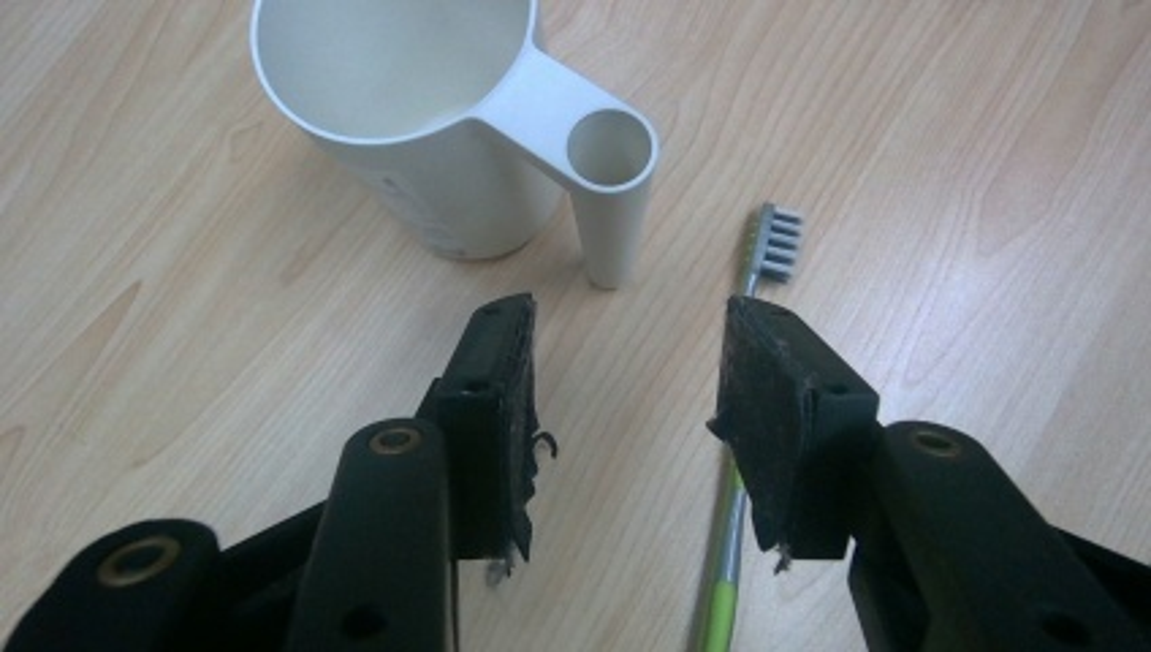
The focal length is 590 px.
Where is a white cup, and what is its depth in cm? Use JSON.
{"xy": [422, 85], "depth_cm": 21.7}
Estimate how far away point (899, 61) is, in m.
0.24
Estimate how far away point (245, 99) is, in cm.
26.0
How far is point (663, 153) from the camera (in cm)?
24.0
